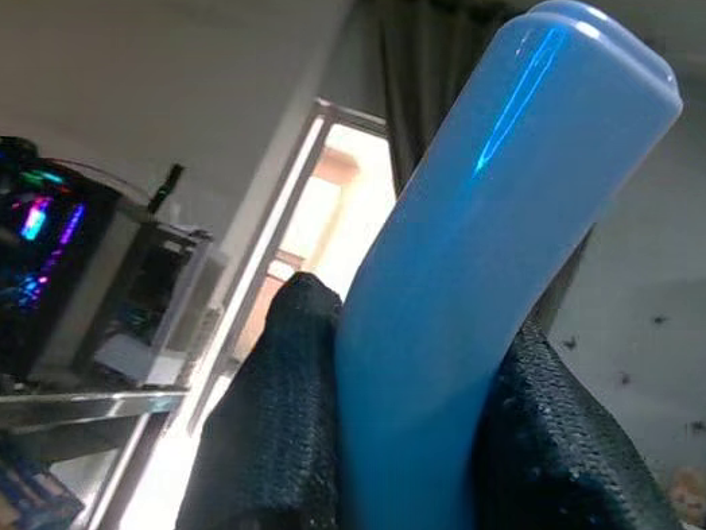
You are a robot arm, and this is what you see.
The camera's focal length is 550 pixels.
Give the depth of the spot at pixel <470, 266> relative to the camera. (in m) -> 0.067
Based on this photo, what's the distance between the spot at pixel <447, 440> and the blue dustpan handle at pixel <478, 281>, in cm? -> 2.0
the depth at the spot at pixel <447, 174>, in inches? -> 2.7
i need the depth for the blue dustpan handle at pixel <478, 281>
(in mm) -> 67
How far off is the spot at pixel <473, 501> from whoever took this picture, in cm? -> 7.0
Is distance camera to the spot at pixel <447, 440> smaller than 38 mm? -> No
